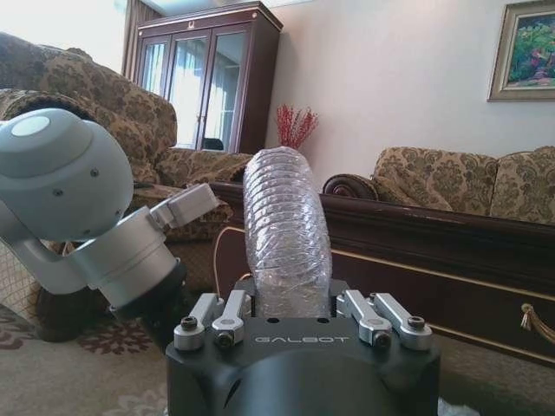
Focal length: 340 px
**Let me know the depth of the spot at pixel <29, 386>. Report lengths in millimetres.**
Estimated at 749 millimetres.

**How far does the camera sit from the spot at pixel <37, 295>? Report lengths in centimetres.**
Its depth is about 89.4 centimetres.

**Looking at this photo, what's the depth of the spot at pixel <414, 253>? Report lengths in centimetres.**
59.8 centimetres.

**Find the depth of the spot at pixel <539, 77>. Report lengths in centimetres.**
The camera is 222.2 centimetres from the spot at pixel <539, 77>.

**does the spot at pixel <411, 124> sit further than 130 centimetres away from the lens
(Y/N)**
Y.

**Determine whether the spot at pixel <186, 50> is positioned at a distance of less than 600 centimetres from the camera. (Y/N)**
Y.

